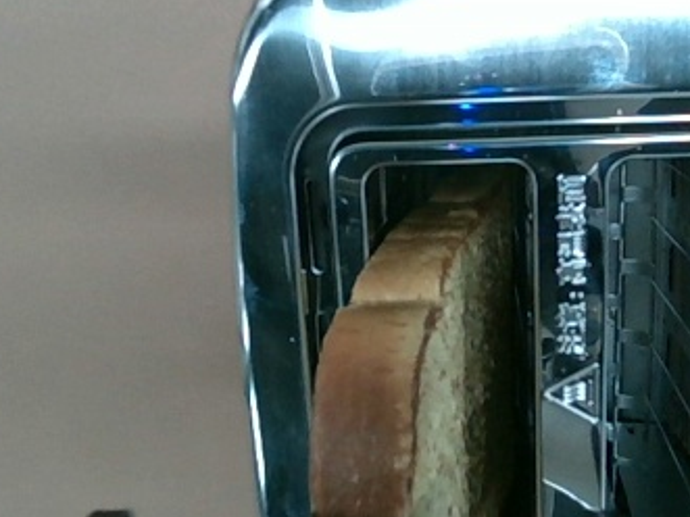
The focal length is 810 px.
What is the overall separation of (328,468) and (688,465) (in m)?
0.17

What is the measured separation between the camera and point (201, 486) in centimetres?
41.9

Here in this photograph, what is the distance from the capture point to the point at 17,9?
14.46 inches

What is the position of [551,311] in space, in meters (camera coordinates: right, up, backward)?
(0.046, -0.012, -0.175)

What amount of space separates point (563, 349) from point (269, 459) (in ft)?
0.24

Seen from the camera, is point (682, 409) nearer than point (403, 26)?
No

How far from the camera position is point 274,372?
0.621 ft

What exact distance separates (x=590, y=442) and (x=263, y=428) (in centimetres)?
7.6

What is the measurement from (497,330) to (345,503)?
0.290 feet

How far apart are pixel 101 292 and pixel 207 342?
0.06 meters

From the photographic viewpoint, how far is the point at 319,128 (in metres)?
0.17

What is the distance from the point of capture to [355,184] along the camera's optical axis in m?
0.17

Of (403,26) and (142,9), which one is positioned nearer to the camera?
(403,26)

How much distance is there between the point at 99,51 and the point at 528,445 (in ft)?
0.88

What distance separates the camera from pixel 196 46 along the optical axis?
1.174 ft

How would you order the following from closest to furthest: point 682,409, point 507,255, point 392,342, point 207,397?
point 392,342, point 507,255, point 682,409, point 207,397

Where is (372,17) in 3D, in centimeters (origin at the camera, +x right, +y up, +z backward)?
(0.6, 4.9, -16.4)

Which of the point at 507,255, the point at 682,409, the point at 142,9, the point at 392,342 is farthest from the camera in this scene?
the point at 142,9

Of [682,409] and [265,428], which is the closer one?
[265,428]

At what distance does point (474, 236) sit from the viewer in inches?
7.54

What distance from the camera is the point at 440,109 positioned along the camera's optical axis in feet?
0.54

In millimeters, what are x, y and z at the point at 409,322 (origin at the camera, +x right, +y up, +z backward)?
(12, -12, -153)

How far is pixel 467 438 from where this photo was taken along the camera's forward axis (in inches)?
7.49
